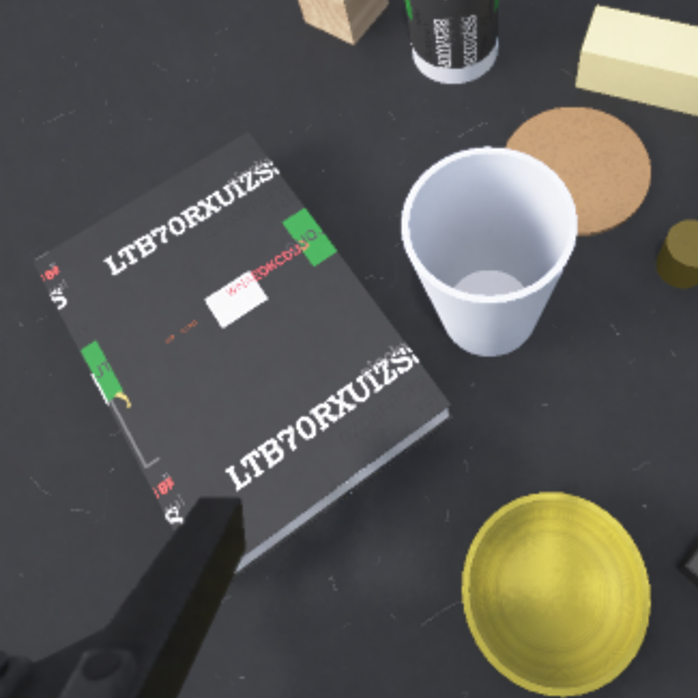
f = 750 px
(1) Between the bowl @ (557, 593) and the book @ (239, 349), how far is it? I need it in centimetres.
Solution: around 20.1 cm
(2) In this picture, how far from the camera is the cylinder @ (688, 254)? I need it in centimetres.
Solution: around 38.2 cm
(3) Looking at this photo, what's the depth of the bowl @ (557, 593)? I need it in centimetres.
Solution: around 36.9 cm
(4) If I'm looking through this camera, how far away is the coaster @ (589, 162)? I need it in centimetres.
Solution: around 43.7 cm
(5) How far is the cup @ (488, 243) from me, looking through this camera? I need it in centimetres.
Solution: around 40.1 cm
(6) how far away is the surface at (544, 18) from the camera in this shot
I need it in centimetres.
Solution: around 48.2 cm
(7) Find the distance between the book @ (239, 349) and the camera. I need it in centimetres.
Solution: around 41.1 cm
